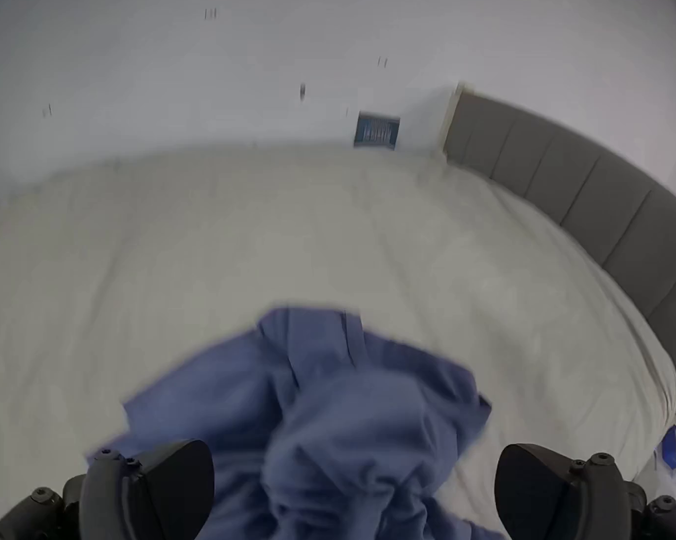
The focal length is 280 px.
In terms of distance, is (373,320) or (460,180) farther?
(460,180)

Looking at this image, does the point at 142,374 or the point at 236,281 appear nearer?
the point at 142,374

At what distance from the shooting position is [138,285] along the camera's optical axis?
29.4 centimetres

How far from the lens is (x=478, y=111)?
0.812 m

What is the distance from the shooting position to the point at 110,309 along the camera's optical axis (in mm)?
260

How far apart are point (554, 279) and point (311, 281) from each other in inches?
18.11

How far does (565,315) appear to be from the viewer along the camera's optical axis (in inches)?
14.59

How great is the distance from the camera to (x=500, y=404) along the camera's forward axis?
0.801ft

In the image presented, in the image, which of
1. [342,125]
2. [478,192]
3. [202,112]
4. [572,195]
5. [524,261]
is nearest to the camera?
[524,261]

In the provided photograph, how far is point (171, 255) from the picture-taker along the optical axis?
344 mm

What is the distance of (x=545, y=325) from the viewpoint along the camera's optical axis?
0.347 m

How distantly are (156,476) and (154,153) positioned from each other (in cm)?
92.9

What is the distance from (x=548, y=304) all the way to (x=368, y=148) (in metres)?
0.762

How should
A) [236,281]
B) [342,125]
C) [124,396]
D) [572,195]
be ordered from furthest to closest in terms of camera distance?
1. [342,125]
2. [572,195]
3. [236,281]
4. [124,396]

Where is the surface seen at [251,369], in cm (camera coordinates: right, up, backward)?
(-7.9, -8.7, -23.4)

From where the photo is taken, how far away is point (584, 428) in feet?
0.727

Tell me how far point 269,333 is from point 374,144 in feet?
3.295

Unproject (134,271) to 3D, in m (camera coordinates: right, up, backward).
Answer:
(-0.269, 0.007, -0.311)

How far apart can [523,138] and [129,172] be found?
1.079m

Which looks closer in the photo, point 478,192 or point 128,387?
point 128,387

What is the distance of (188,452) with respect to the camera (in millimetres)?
67

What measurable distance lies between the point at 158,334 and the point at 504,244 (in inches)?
23.17

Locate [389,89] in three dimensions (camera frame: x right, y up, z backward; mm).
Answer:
(183, 702, -935)
